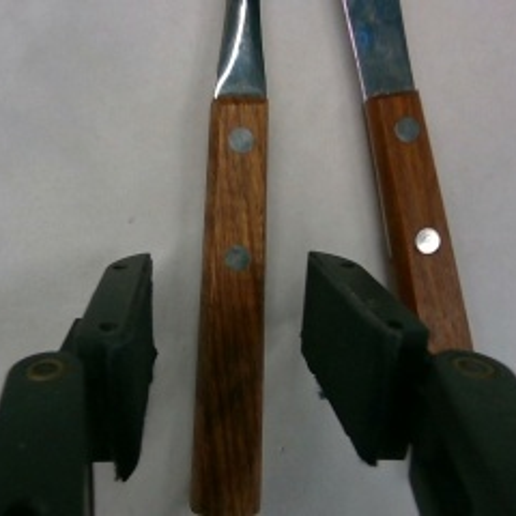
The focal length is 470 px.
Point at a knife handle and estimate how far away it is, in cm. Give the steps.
Pixel: (231, 332)
Edge pixels: (200, 305), (262, 307)
Apparent size = sqrt((262 - 200)**2 + (307 - 305)**2) = 62 px
Actual size ~ 1.4 cm
Depth = focal length * actual size / apparent size = 470 * 1.4 / 62 = 10.6 cm
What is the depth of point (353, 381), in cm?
7.8
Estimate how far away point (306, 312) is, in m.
0.11
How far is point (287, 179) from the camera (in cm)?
12.0
